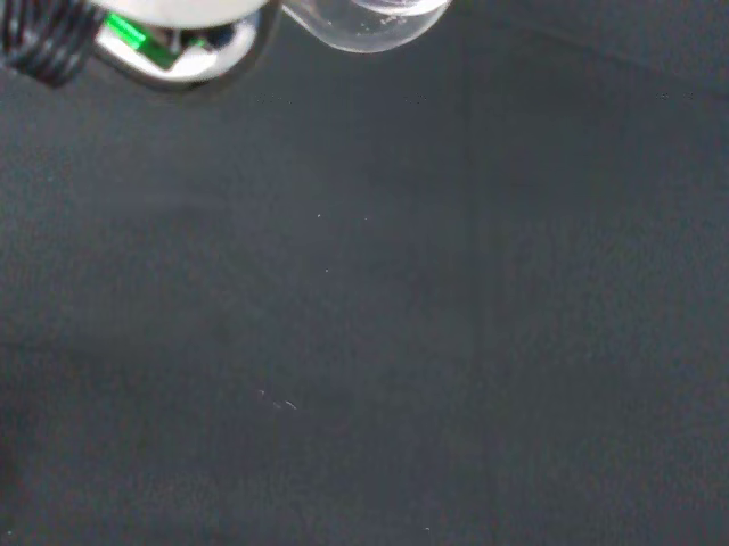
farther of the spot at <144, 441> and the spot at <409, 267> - the spot at <409, 267>
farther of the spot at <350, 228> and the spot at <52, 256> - the spot at <350, 228>
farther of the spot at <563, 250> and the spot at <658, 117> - the spot at <658, 117>
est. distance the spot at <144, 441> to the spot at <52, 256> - 99 millimetres
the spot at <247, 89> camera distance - 422 millimetres
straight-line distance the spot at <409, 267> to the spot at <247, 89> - 150 millimetres
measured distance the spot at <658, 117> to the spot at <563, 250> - 186 millimetres
